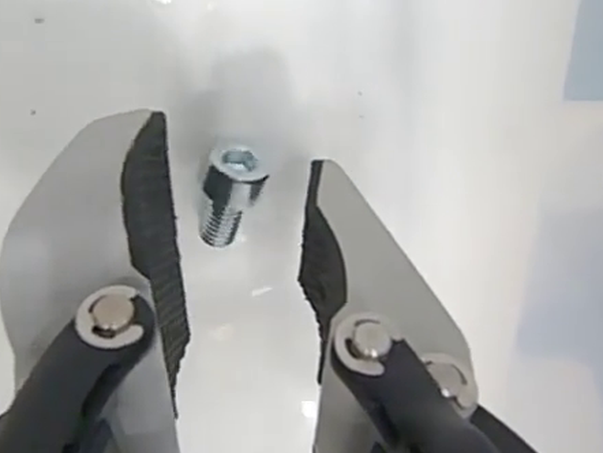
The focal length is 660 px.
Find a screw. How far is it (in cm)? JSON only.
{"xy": [236, 173], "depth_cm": 12.3}
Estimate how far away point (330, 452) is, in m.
0.093
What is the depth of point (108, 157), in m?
0.110
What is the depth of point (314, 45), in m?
0.117
